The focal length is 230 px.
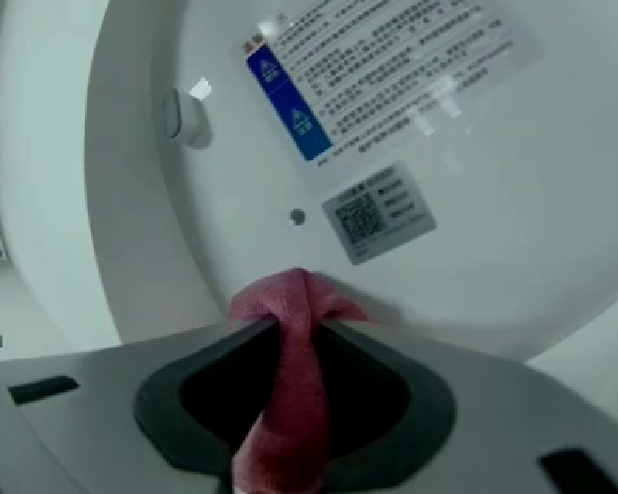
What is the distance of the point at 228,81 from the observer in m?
0.121

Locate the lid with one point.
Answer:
(542,200)

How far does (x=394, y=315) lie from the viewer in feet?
0.444

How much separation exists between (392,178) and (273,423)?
0.132m

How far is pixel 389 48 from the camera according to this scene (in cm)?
9.0

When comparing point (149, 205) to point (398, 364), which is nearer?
point (398, 364)

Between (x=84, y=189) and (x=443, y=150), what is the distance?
0.207 metres

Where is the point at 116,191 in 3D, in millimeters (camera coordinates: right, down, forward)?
(-127, -33, 124)

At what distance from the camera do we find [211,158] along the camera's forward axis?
140mm

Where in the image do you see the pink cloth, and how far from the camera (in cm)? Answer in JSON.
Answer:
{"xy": [290, 386], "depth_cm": 10.5}

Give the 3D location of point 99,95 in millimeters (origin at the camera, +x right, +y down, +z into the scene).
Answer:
(-147, -100, 105)

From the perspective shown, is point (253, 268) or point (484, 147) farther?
point (253, 268)

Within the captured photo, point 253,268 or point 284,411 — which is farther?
point 253,268

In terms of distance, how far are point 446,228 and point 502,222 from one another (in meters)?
0.030

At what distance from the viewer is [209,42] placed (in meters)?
0.116

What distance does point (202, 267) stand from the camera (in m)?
0.162

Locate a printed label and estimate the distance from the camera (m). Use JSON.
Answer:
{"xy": [394, 39], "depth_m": 0.088}

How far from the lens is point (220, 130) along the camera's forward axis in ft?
0.435

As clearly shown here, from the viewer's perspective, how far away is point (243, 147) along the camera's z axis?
0.131 metres

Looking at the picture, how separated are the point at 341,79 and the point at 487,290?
0.140 m
